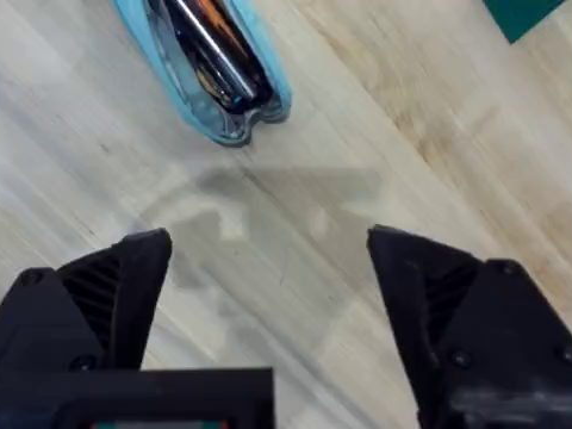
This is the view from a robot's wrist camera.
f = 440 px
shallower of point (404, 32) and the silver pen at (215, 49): silver pen at (215, 49)
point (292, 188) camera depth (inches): 16.2
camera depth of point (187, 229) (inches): 15.8
